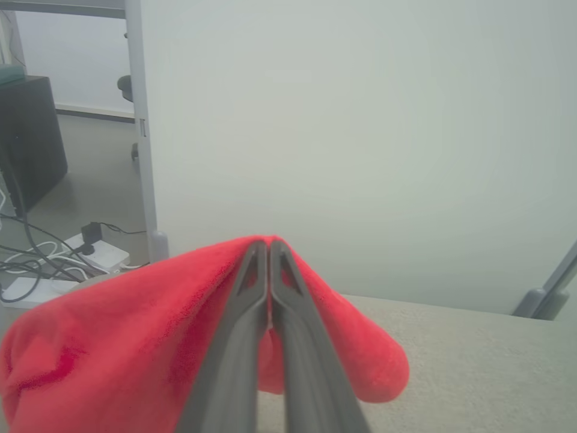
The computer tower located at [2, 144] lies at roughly 981 mm from the camera.
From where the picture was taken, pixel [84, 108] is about 2552 mm away.
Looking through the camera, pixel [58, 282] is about 813 mm away.
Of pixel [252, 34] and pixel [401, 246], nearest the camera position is pixel [252, 34].
